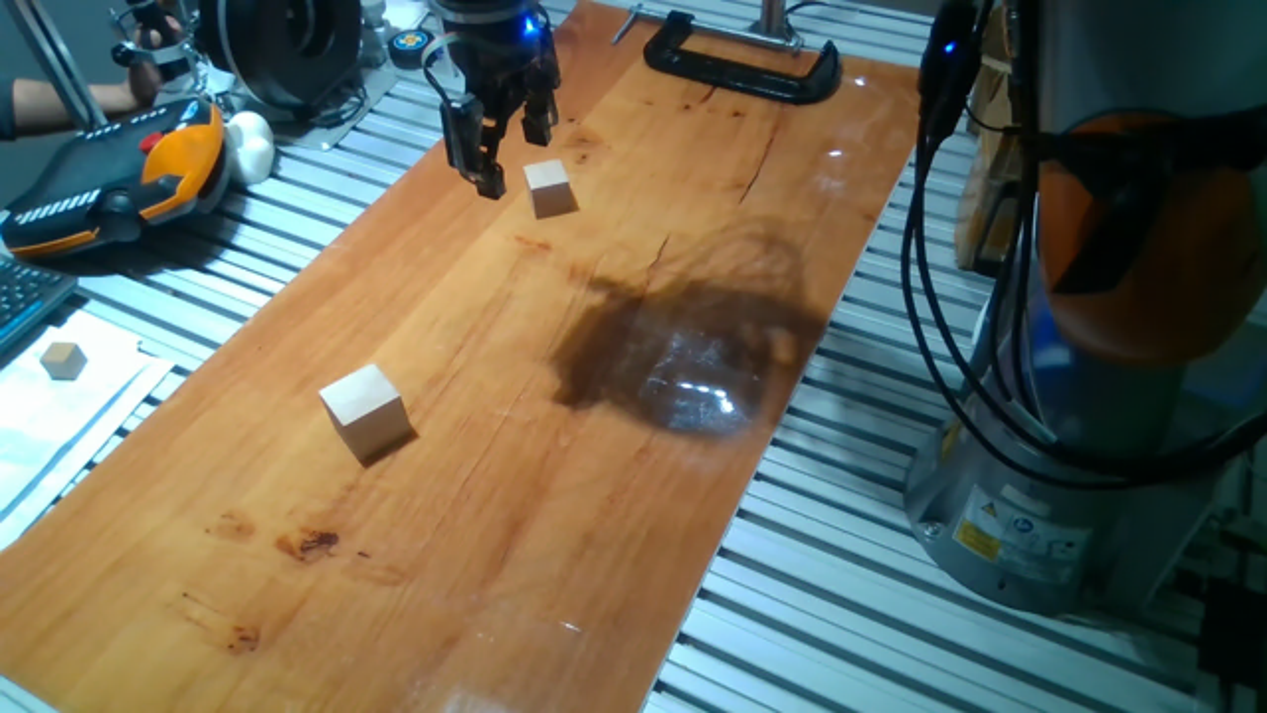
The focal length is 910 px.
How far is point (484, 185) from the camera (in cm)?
79.6
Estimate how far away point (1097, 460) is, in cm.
65.3
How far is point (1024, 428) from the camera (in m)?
0.673
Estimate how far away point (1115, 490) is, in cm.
66.5
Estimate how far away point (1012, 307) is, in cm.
70.7
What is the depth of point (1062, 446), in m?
0.659
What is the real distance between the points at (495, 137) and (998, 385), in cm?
45.1
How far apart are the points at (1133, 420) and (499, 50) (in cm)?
54.8
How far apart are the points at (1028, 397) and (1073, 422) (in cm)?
3.5
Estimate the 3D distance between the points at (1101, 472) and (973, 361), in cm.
12.7
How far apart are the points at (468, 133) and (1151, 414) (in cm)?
55.7
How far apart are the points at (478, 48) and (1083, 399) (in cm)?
52.7
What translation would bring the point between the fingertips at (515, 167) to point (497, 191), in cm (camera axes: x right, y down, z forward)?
-1.1, 2.9, -3.7
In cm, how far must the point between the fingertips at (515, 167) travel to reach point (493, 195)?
4.9
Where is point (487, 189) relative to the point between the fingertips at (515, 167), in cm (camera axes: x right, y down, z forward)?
-1.9, 2.8, -4.4
